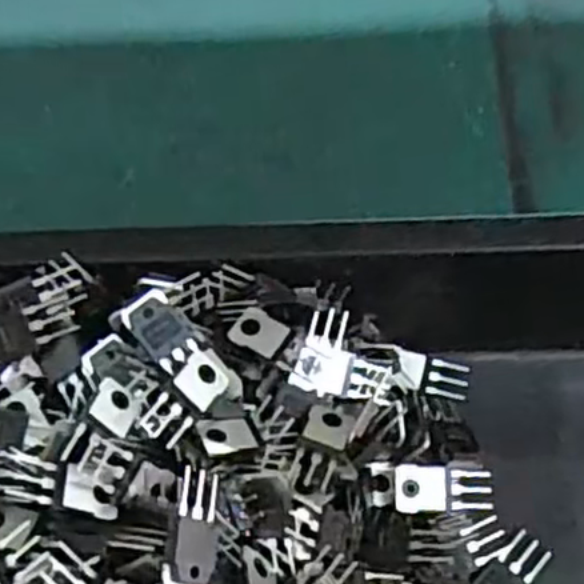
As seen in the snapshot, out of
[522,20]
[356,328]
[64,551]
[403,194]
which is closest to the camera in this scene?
[64,551]

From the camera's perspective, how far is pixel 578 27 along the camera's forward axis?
44.8cm

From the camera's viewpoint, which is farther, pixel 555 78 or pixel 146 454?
pixel 555 78

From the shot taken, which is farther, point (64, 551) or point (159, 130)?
point (159, 130)

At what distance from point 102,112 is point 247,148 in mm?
79

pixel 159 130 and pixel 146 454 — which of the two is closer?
pixel 146 454

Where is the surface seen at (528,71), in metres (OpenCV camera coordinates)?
(0.114, -0.106, 0.433)

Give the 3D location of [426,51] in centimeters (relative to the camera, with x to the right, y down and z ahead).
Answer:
(6.6, -11.9, 44.2)

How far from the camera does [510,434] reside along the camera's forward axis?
33.4 cm

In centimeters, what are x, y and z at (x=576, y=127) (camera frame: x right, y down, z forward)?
(13.1, -7.6, 41.7)

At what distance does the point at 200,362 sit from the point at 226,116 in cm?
18.6

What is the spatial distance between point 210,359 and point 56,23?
27.8 centimetres

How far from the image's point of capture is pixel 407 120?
1.381ft

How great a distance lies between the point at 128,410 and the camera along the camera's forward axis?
27.3 cm

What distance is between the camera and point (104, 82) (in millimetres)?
457

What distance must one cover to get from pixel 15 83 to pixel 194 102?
93 millimetres

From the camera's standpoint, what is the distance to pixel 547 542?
1.031 ft

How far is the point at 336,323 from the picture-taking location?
1.043 feet

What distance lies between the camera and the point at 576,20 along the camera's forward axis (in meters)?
0.450

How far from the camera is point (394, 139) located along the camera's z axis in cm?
41.7

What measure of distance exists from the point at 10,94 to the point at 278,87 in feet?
0.445

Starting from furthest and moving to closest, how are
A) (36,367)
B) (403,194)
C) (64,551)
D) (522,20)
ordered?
(522,20), (403,194), (36,367), (64,551)

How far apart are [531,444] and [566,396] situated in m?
0.026
